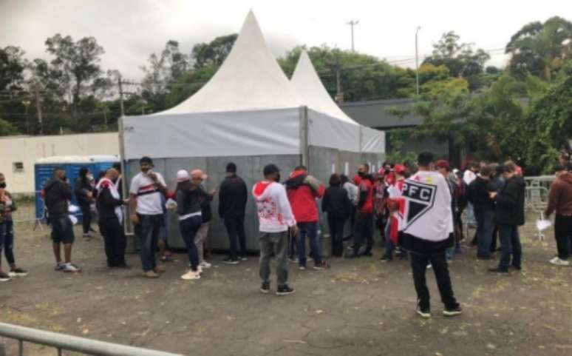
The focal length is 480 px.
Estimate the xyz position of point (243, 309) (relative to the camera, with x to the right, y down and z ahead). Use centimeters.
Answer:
(-53, 163, 597)

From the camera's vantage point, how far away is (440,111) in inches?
879

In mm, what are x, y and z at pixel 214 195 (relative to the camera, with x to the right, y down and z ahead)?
(-1388, 345, 9352)

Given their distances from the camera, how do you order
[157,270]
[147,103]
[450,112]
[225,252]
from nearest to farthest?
[157,270] → [225,252] → [450,112] → [147,103]

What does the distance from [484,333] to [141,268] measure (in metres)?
5.82

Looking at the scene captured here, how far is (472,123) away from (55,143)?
2288 cm

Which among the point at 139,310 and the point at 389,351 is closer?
the point at 389,351

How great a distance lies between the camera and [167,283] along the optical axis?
740 cm

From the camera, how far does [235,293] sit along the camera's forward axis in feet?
22.1

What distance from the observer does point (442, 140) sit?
22.5 m

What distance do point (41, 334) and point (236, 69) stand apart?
9176 mm

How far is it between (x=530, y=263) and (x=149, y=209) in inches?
255

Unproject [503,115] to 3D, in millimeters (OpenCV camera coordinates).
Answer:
(9136, -2606, 20172)

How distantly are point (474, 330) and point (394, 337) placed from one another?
0.88m

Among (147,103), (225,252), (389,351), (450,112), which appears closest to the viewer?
(389,351)

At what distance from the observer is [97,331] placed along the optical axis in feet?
17.7

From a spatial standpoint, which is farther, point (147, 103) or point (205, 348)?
point (147, 103)

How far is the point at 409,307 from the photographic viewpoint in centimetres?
588

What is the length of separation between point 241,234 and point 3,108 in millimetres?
56883

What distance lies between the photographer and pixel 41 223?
15672 millimetres

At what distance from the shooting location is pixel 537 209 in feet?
42.2

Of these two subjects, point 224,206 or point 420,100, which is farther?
point 420,100

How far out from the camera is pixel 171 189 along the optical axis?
956cm
